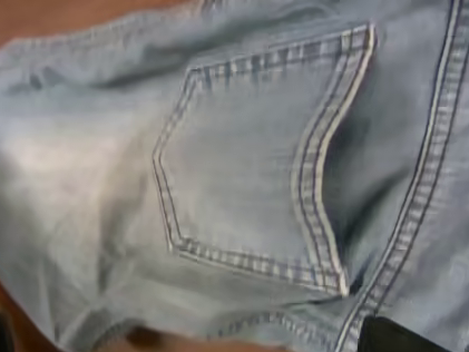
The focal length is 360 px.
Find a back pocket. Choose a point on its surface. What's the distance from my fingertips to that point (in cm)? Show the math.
Where the fingertips would meet: pixel (192, 332), depth ≈ 9.5 cm
Back pocket: pixel (265, 100), depth ≈ 22.9 cm
Forward = object depth - fingertip depth = 22.9 - 9.5 = 13.4 cm
Right of the fingertips ≈ 4.6 cm
Down from the fingertips ≈ -9.7 cm
Distance = √(forward² + right² + down²) = √(13.4² + 4.6² + (-9.7)²) = 17.2 cm
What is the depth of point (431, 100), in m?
0.18
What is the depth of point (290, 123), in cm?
22.0
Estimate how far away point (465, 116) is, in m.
0.17
